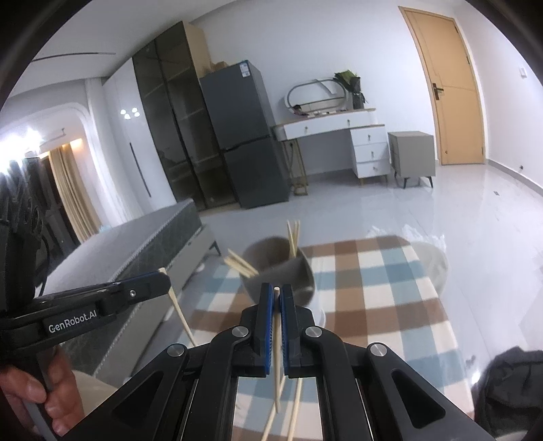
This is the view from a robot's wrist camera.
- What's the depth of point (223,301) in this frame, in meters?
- roughly 0.509 m
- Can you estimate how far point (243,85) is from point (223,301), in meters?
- roughly 1.742 m
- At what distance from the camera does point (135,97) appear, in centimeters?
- roughly 163.9 cm
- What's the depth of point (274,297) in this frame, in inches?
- roughly 4.6 in
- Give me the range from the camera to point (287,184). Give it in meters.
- roughly 2.048 m
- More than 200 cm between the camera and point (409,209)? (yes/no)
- no
